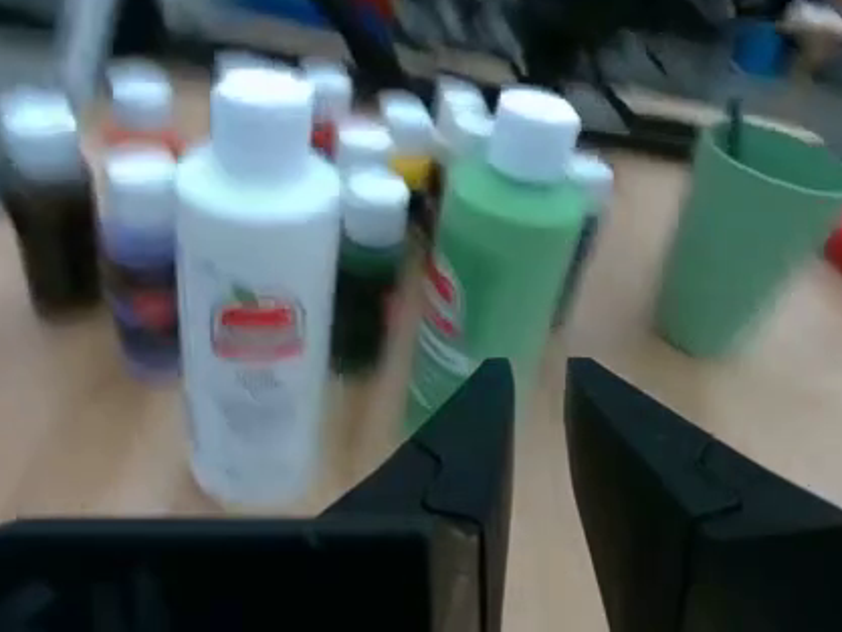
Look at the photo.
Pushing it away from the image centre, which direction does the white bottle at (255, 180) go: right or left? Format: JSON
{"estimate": "left"}
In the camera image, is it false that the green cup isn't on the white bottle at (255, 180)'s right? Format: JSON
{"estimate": "yes"}
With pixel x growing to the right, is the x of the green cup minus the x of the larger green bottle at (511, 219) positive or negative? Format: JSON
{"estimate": "positive"}
